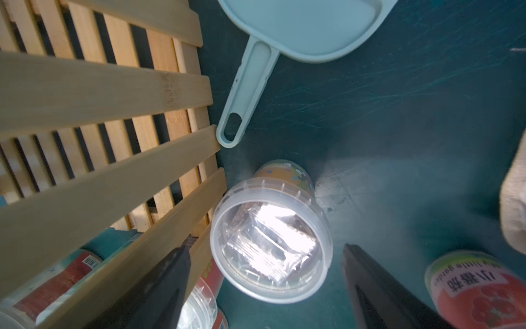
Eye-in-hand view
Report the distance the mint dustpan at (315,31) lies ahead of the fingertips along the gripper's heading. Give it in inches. For the fingertips to be even with the mint dustpan at (315,31), the arm must advance 3.1 inches.
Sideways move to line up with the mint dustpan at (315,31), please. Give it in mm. Laterally, the mint dustpan at (315,31) lies away from the gripper tips by 32 millimetres right.
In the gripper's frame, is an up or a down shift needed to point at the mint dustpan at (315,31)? In the gripper frame, the vertical direction toward the mint dustpan at (315,31) is up.
